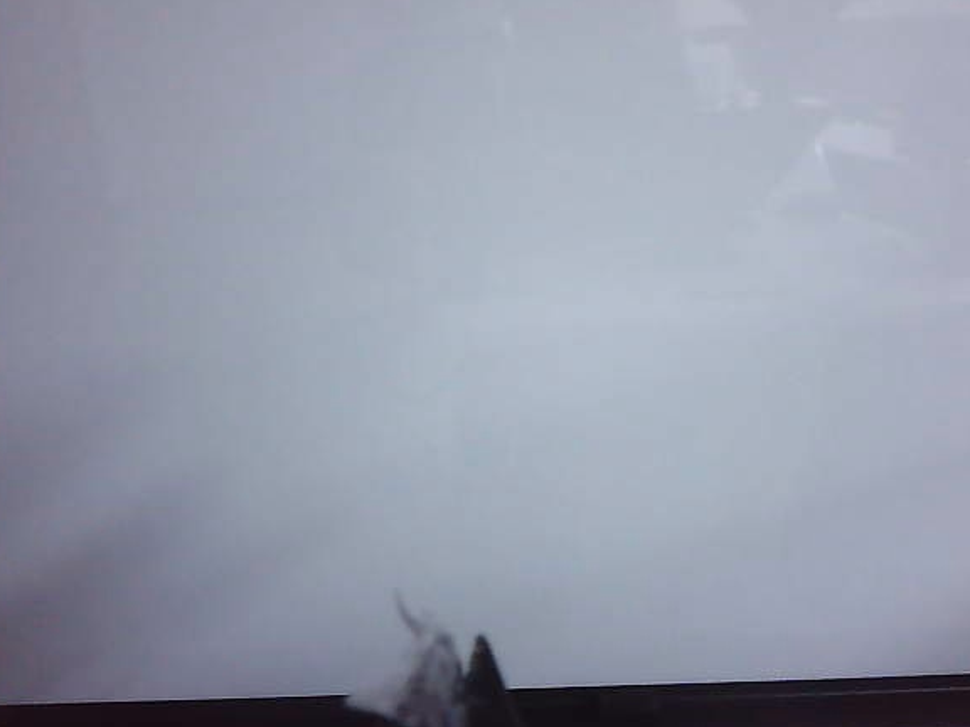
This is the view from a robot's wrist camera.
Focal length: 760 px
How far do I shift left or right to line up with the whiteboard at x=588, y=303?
About 3.2 centimeters to the right, I think.
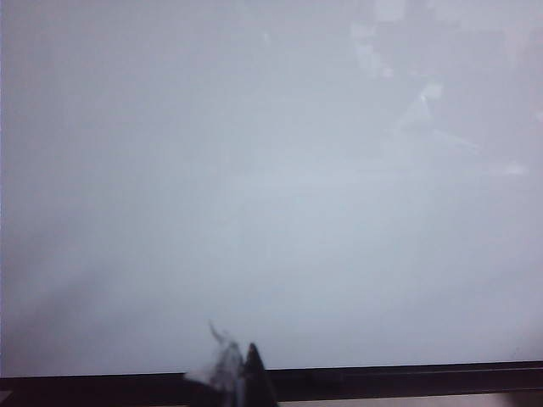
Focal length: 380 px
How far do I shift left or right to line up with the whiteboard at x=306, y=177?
About 3.2 centimeters to the right, I think.
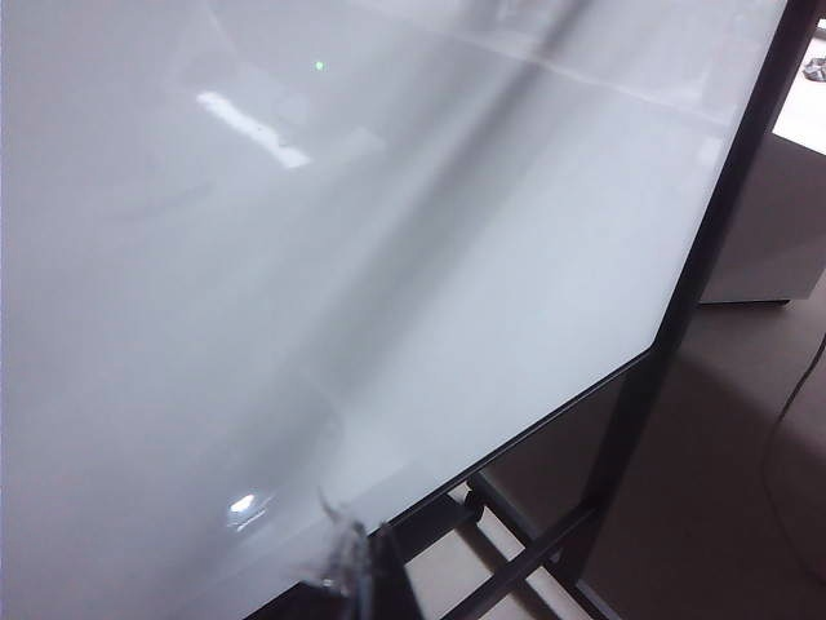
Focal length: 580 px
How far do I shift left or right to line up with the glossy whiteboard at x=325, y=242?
About 4.4 centimeters to the left, I think.
